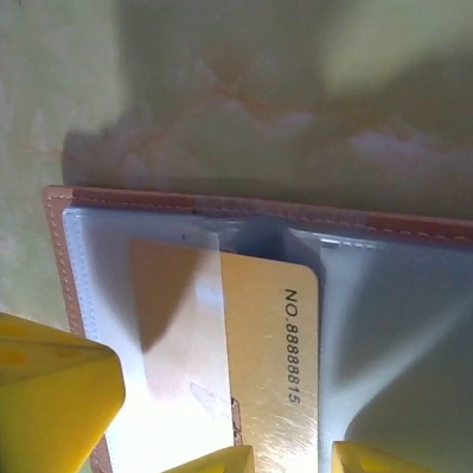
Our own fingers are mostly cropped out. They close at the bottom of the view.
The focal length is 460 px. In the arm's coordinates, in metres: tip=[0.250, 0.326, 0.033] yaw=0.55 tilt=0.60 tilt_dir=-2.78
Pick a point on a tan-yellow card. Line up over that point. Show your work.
Tan-yellow card: at (263, 344)
Going straight down, the gripper lands at: (330, 426)
Gap right in the image ≈ -0.016 m
Gap up in the image ≈ 0.018 m
Image right, in the arm's axes = (cos(yaw), sin(yaw)) = (cos(0.55), sin(0.55)) = (0.853, 0.523)
Image up, in the arm's axes = (-sin(yaw), cos(yaw)) = (-0.523, 0.853)
Move = gap right × image right + gap up × image up = -0.016 × (0.853, 0.523) + 0.018 × (-0.523, 0.853) = (-0.023, 0.007) m
Target = tip + move = (0.250, 0.326) + (-0.023, 0.007) = (0.227, 0.333) m
Length of the move = √((-0.023)² + 0.007²) = 0.024 m
Lined up to begin with (within 0.02 m)? 0.024 ≥ 0.02, so no
